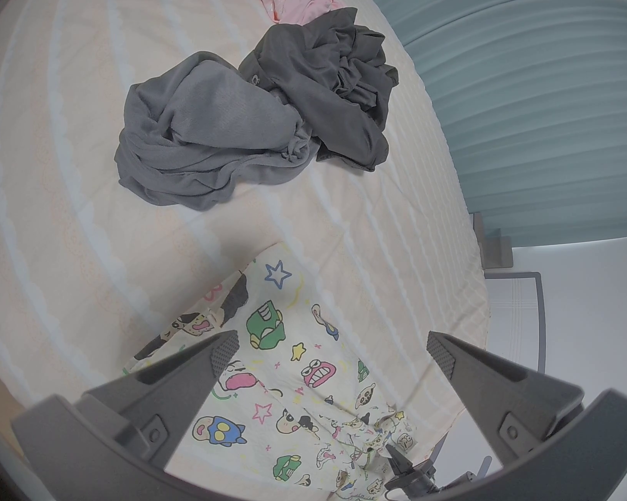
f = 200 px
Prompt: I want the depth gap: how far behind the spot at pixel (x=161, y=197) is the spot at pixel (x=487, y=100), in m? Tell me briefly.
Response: About 0.576 m further away.

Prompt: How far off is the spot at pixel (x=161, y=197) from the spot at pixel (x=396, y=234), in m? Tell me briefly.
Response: Close to 0.376 m.

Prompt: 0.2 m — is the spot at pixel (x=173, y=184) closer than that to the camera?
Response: yes

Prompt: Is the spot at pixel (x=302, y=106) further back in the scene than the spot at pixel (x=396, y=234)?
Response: no

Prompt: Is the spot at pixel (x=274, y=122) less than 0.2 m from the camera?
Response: yes

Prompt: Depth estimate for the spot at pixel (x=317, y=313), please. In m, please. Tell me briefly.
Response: It's 0.230 m away.

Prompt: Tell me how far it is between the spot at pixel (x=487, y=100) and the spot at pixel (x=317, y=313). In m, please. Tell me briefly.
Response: Straight line: 1.470 m.

